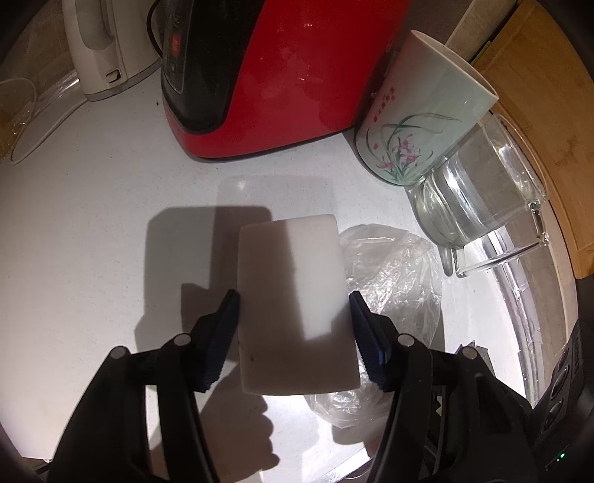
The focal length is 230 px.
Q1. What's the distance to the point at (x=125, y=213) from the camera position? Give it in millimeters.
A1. Approx. 153 mm.

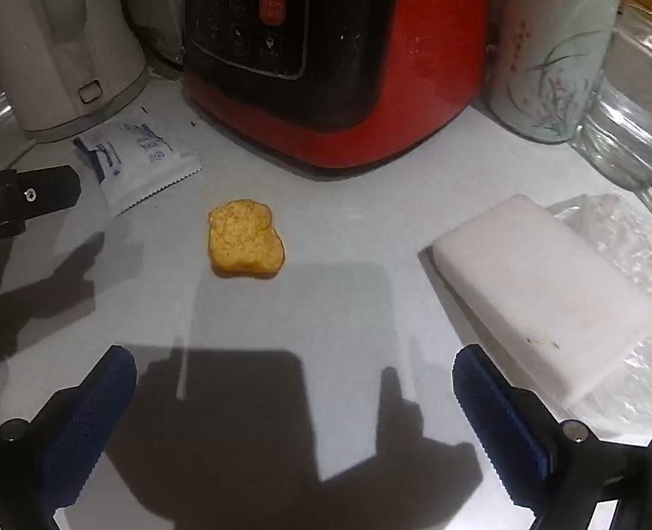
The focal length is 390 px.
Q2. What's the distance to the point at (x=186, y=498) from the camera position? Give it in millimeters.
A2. Approx. 130 mm.

